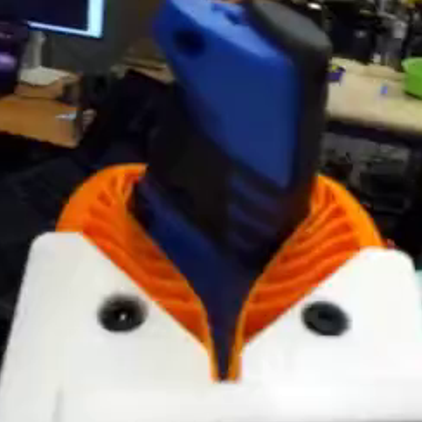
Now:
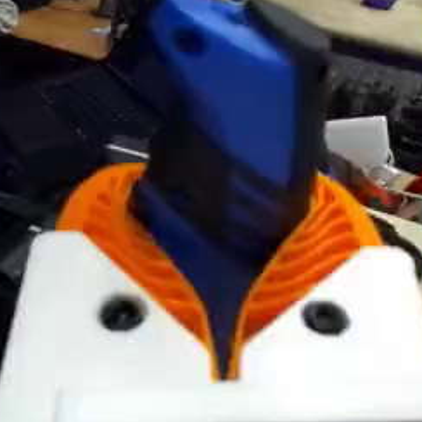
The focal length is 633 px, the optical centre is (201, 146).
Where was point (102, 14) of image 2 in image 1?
[67, 101]
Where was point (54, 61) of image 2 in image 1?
[22, 149]
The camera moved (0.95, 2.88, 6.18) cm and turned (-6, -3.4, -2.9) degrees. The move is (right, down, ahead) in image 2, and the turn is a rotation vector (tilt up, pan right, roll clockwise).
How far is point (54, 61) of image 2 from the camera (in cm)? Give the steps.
In image 1: (22, 149)
Lens distortion: small
Without the rotation = (22, 149) rotated by (6, 3.4, 2.9) degrees = (63, 75)
Shift in y = 75 − 61 = 14 px
Pixels from centre = 75 − 146 = -71 px
Depth = (focal length × move down − pixels from centre × move ahead) ÷ shift = (633 × 2.88 − (-71) × 6.18) ÷ 14 = (1823.04 − (-438.78)) ÷ 14 = 2261.82 ÷ 14 = 161.6 cm
